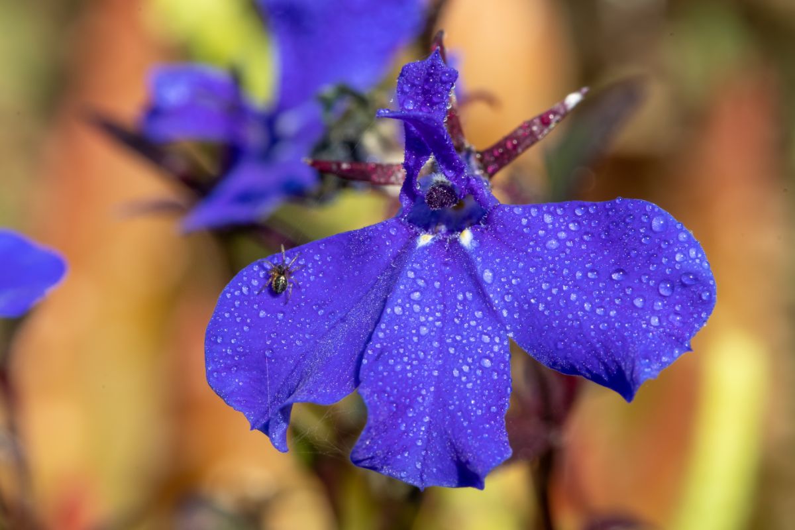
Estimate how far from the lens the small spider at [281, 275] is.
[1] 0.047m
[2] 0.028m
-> 1
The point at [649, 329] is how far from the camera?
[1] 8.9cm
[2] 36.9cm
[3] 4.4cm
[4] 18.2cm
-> 3
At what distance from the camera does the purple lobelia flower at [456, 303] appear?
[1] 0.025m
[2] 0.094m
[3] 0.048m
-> 3
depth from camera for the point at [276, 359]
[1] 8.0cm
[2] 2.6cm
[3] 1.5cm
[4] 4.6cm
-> 4
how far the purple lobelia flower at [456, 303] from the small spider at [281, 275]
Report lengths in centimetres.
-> 0.6cm
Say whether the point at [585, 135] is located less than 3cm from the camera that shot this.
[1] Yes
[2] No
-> 2
